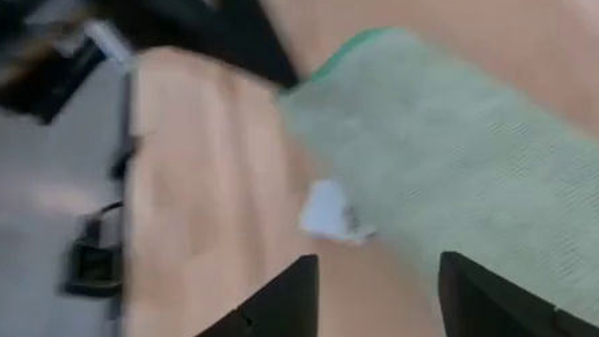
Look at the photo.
<question>Range to the spot at pixel (525, 26)? (Unit: inches)</question>
<answer>9.2 inches</answer>
<question>From the camera, how far is the spot at pixel (214, 276)? (Unit: inches)</question>
<answer>13.4 inches</answer>
<question>The spot at pixel (515, 84) is how far from the camera? (Unit: inches)</question>
<answer>8.8 inches</answer>
<question>Range to the spot at pixel (259, 150)? (Unit: inches)</question>
<answer>14.1 inches</answer>
<question>Say the depth of the spot at pixel (511, 60). (Unit: inches)</question>
<answer>9.1 inches</answer>
<question>What depth does the camera see the spot at pixel (144, 321) at? (Unit: inches)</question>
<answer>15.2 inches</answer>
